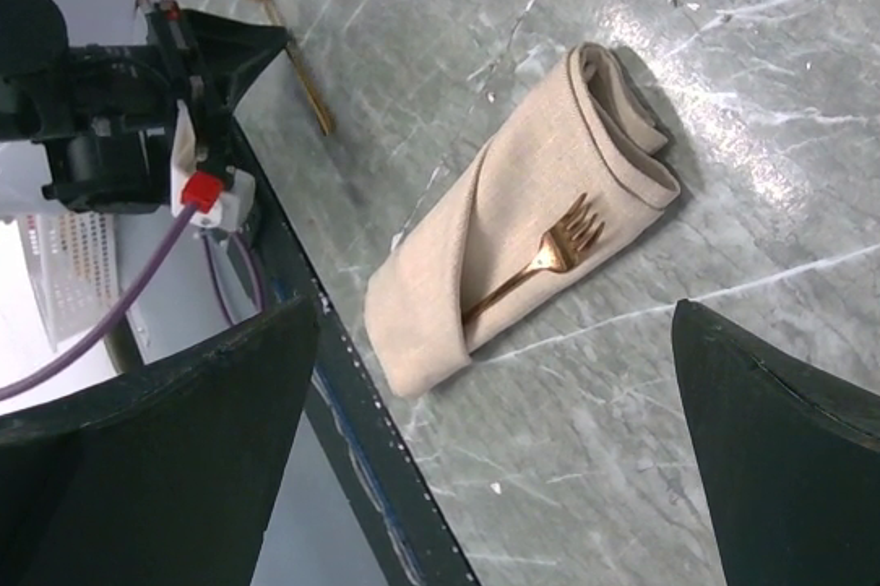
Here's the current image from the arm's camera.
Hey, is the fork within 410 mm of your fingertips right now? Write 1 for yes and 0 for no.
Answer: 1
